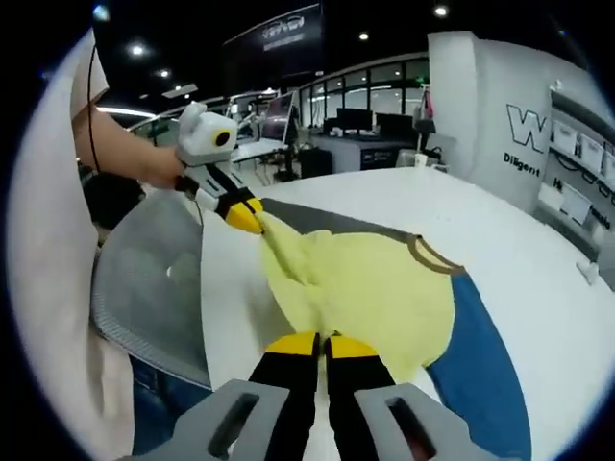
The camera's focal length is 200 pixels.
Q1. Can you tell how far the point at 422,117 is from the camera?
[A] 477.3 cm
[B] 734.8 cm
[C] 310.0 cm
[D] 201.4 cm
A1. [D] 201.4 cm

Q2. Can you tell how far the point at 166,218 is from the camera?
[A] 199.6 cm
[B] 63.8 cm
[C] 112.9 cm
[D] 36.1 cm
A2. [D] 36.1 cm

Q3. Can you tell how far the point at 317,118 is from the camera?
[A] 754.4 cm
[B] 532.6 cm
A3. [B] 532.6 cm

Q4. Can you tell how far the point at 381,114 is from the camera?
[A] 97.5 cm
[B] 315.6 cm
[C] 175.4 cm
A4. [B] 315.6 cm

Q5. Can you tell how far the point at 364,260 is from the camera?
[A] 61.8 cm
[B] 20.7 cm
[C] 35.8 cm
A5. [C] 35.8 cm

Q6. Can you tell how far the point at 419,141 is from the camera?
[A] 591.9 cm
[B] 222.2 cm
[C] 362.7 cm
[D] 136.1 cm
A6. [B] 222.2 cm

